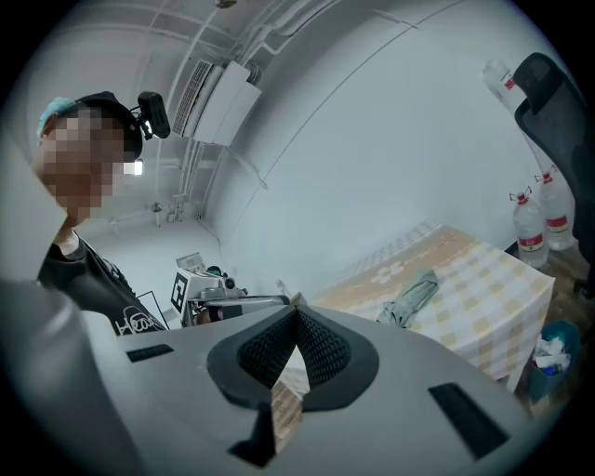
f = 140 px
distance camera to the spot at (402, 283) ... 460 mm
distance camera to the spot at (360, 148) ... 1010 mm
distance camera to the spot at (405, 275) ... 484 mm
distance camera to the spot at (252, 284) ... 2359 mm
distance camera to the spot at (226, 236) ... 2473 mm
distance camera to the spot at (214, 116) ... 1162 mm
